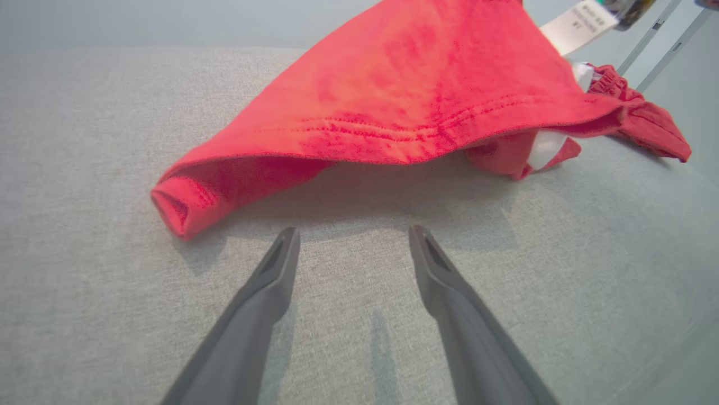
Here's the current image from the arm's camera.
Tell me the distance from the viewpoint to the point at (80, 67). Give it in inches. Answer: It's about 9.1in away.
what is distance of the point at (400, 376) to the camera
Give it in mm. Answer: Around 132mm.
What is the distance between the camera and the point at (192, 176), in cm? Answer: Looks like 12.6cm.
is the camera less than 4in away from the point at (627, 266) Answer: Nope
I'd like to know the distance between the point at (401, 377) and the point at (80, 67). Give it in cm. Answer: 34.9cm or so.
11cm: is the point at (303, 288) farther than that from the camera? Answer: Yep
